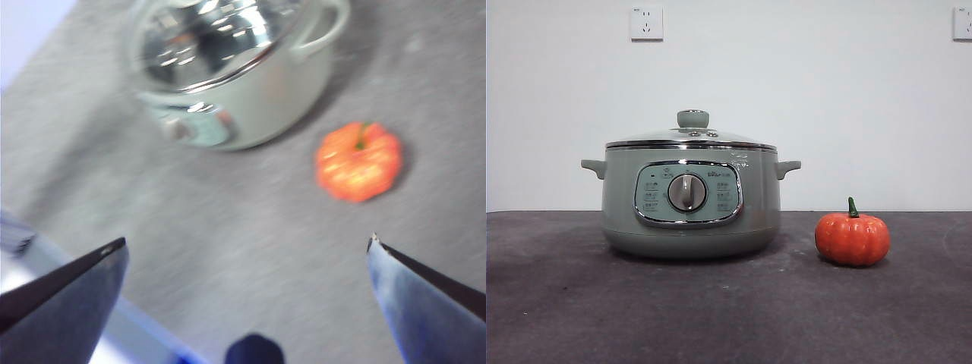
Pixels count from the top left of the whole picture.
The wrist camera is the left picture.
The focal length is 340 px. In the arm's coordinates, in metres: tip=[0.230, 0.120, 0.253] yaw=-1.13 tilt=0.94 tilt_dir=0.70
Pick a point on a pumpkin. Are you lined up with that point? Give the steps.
Pumpkin: at (358, 161)
Where the gripper would land, going straight down: (325, 326)
Offset right in the picture ≈ 0.054 m
Offset up in the picture ≈ 0.143 m
Picture right, in the arm's axes = (cos(yaw), sin(yaw)) = (cos(-1.13), sin(-1.13)) = (0.427, -0.904)
Picture up, in the arm's axes = (-sin(yaw), cos(yaw)) = (0.904, 0.427)
Move = offset right × picture right + offset up × picture up = 0.054 × (0.427, -0.904) + 0.143 × (0.904, 0.427) = (0.152, 0.012) m
Goal = tip + move = (0.230, 0.120) + (0.152, 0.012) = (0.382, 0.132) m
Distance to move = √(0.152² + 0.012²) = 0.152 m
Lined up (within 0.02 m)? 0.152 ≥ 0.02, so no
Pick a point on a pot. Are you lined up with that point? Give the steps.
Pot: at (251, 99)
Where the gripper would land, going straight down: (325, 326)
Offset right in the picture ≈ -0.043 m
Offset up in the picture ≈ 0.207 m
Picture right, in the arm's axes = (cos(yaw), sin(yaw)) = (cos(-1.13), sin(-1.13)) = (0.427, -0.904)
Picture up, in the arm's axes = (-sin(yaw), cos(yaw)) = (0.904, 0.427)
Move = offset right × picture right + offset up × picture up = -0.043 × (0.427, -0.904) + 0.207 × (0.904, 0.427) = (0.169, 0.127) m
Goal = tip + move = (0.230, 0.120) + (0.169, 0.127) = (0.399, 0.247) m
Distance to move = √(0.169² + 0.127²) = 0.211 m
Lined up (within 0.02 m)? 0.211 ≥ 0.02, so no
